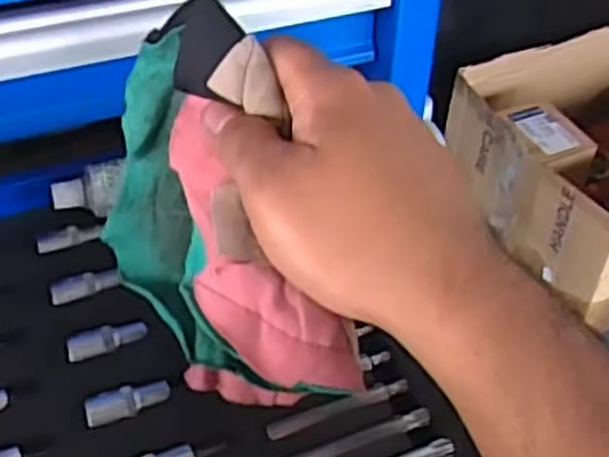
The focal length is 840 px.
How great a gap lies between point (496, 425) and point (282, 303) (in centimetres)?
9.5

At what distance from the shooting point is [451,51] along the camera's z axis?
1.164 meters

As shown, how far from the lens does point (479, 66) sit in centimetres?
117.0

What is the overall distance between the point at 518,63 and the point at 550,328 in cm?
100.9

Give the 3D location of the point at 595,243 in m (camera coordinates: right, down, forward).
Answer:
(0.345, 0.018, 0.978)

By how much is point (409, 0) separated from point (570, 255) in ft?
2.098

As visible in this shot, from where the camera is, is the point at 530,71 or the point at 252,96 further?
the point at 530,71

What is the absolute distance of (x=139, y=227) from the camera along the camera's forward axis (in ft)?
1.230

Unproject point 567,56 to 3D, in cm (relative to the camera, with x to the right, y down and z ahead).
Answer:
(39.9, -26.1, 125.0)

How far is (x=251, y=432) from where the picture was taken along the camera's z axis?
38.4cm

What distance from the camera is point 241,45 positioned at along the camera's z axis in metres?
0.312

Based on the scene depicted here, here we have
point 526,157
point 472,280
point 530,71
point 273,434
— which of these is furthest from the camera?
point 530,71

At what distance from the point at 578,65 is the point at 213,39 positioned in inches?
42.71

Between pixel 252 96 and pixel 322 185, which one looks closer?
pixel 322 185

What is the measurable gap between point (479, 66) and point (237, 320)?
3.057ft

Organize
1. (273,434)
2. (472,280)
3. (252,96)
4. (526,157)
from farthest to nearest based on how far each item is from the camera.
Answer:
(526,157) → (273,434) → (252,96) → (472,280)

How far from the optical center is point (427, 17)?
0.502m

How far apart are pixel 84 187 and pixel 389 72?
19.5 cm

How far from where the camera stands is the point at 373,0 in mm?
488

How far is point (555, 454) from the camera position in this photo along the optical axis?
24.6 cm

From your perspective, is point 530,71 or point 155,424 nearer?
point 155,424

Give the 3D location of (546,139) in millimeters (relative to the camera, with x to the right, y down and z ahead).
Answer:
(330, -121, 1125)

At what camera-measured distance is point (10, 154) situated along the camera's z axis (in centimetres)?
65.8
